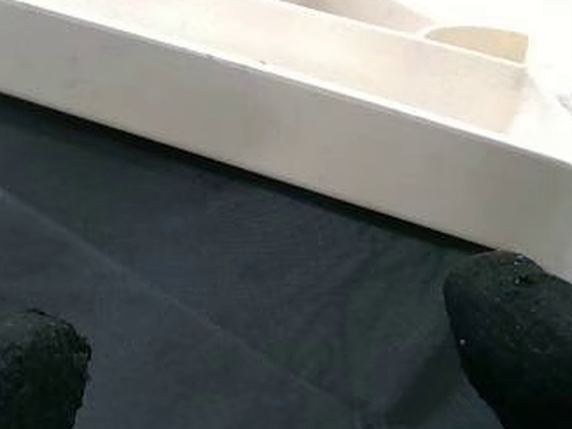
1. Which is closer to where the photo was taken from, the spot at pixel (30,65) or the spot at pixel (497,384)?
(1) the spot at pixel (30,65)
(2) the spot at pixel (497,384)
2
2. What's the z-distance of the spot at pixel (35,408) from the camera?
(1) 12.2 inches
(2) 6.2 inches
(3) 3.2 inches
3
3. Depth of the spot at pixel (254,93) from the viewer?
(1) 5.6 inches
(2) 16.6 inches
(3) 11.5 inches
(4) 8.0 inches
4
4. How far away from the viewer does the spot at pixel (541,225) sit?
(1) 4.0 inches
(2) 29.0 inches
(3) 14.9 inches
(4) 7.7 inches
4
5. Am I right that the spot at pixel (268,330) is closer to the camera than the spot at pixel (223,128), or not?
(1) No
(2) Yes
2
